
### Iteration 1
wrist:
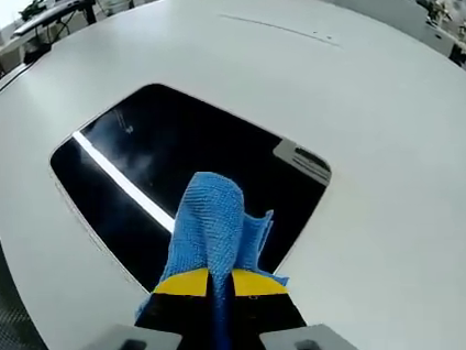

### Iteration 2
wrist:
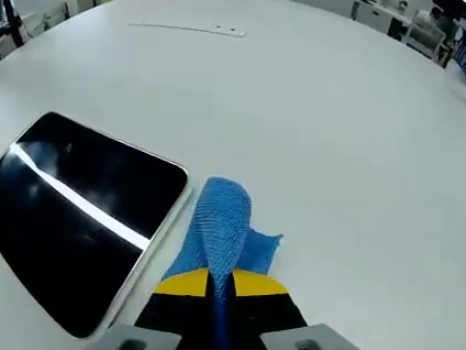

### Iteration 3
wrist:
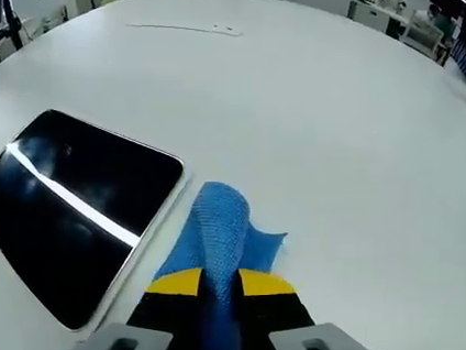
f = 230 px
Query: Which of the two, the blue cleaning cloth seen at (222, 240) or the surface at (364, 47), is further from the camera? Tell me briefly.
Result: Looks like the surface at (364, 47).
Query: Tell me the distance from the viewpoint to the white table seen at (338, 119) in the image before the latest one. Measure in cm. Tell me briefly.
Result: Depth: 24.8 cm.
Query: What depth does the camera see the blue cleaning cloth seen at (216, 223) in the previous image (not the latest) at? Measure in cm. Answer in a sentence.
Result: The camera is 11.7 cm from the blue cleaning cloth seen at (216, 223) in the previous image (not the latest).
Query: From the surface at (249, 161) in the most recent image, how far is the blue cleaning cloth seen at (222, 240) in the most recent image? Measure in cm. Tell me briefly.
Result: About 9.6 cm.
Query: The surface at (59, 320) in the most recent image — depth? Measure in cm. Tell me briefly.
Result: Its depth is about 9.4 cm.
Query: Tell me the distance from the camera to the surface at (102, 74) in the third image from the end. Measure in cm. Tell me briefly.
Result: Roughly 28.7 cm from the viewpoint.
